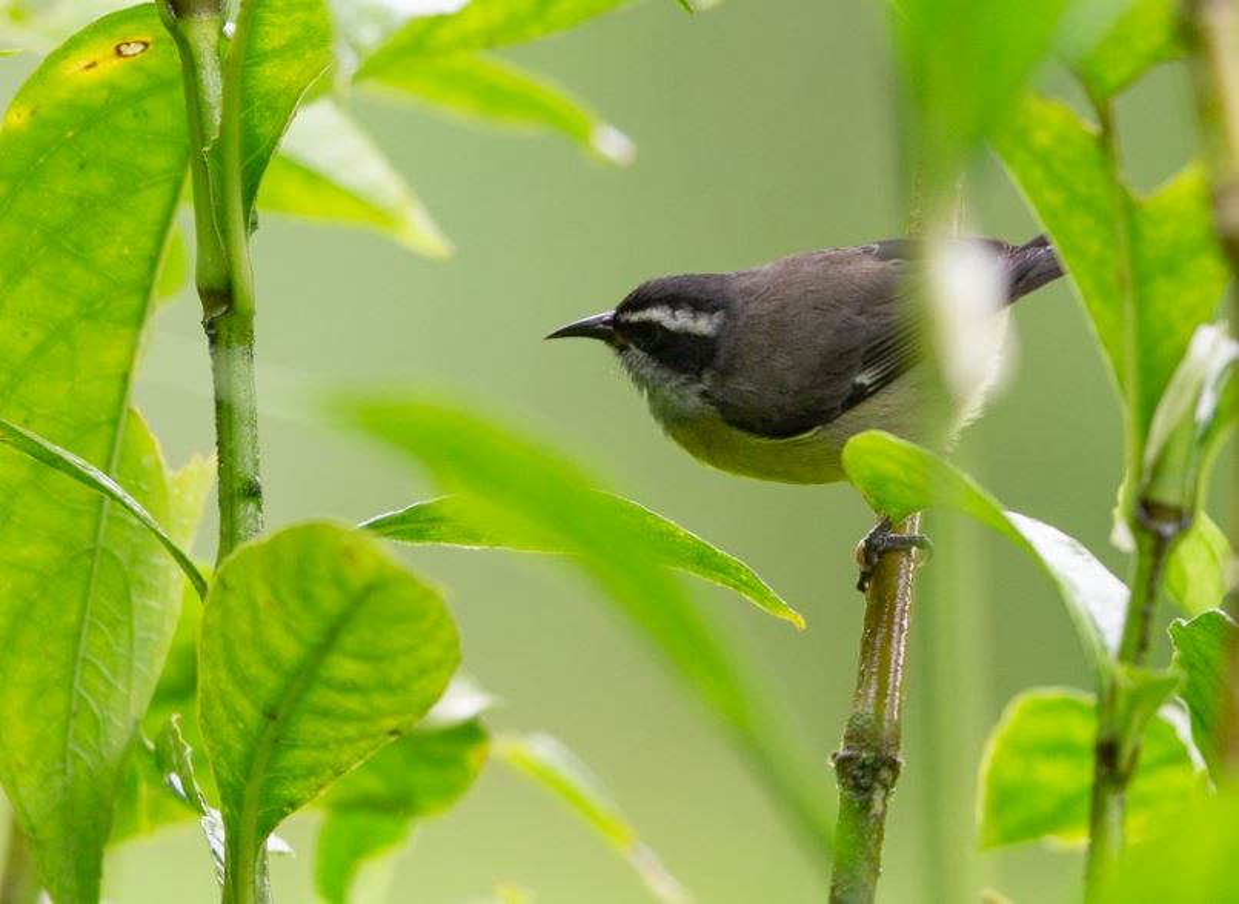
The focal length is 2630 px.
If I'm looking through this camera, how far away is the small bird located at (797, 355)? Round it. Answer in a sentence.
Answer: The small bird located at (797, 355) has a depth from the camera of 51 cm.
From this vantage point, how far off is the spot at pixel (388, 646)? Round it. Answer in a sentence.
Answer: From where the picture was taken, the spot at pixel (388, 646) is about 26 cm away.
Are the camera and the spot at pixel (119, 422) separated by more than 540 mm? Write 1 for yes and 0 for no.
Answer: 0
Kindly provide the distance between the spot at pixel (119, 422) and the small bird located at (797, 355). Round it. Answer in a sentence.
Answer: The distance of the spot at pixel (119, 422) from the small bird located at (797, 355) is about 23 cm.
